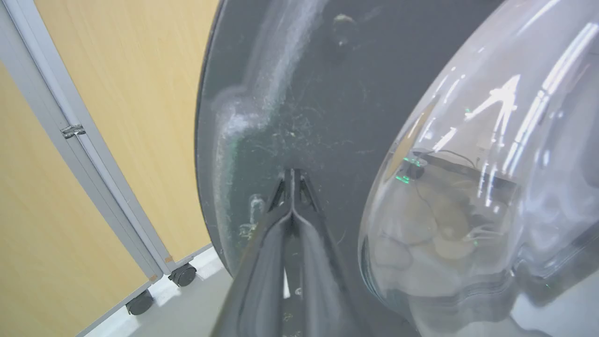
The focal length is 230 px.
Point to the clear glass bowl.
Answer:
(468, 187)

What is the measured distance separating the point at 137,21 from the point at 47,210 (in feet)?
1.415

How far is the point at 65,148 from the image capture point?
0.436 meters

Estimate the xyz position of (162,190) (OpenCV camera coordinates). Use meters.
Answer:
(-0.360, 0.072, 0.604)

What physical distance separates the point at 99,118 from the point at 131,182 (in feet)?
0.530

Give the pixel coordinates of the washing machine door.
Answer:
(327, 93)

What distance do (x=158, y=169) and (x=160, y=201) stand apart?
0.297ft

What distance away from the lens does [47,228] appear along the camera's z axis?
442mm

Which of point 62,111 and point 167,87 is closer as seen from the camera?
point 62,111

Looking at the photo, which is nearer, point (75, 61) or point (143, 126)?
point (75, 61)

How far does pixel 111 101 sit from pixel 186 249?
0.470 meters

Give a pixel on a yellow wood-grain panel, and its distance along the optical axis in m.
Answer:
(140, 93), 0.509 m

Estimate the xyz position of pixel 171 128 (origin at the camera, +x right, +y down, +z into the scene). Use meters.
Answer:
(-0.320, -0.088, 0.577)

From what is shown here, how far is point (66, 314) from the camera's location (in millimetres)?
504

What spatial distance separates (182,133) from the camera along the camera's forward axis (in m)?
0.599

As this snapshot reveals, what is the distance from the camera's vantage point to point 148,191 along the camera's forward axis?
577 millimetres

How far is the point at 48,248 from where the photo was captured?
1.474 ft

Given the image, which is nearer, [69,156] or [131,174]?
[69,156]

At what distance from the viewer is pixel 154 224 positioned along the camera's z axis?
0.614 meters

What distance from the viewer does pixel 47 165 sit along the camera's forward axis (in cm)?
42.1
